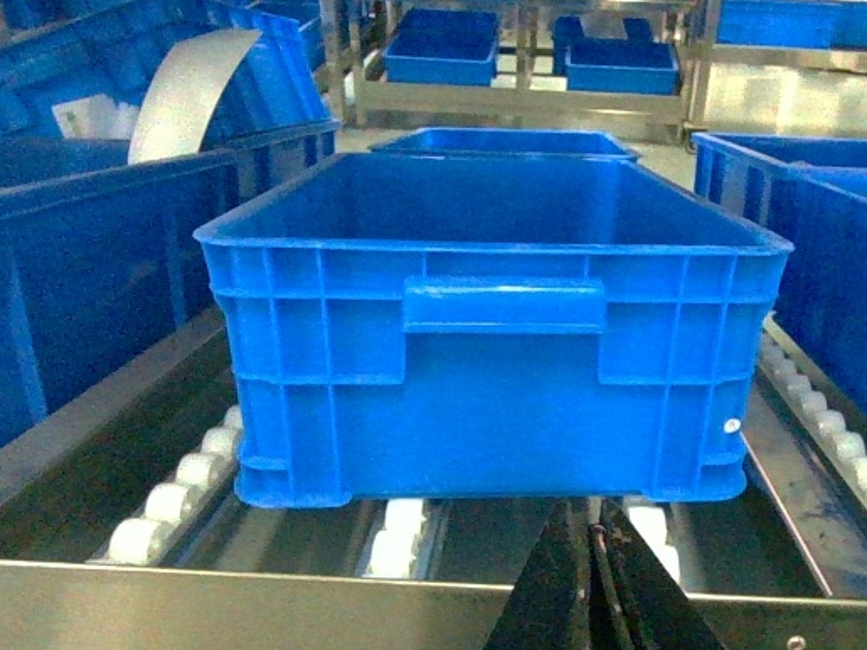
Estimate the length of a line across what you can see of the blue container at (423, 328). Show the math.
Real span ~ 28.5 cm
Edge pixels: (229, 331), (759, 324)
Span in pixels = sqrt((759 - 229)**2 + (331 - 324)**2) = 530 px
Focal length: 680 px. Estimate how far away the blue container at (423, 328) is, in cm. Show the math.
Depth = focal length * real span / span in pixels = 680 * 28.5 / 530 = 36.6 cm
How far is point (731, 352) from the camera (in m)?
0.381
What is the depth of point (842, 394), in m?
0.606
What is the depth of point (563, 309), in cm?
34.5
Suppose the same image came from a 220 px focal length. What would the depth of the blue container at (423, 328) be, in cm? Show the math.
Depth = focal length * real span / span in pixels = 220 * 28.5 / 530 = 11.8 cm
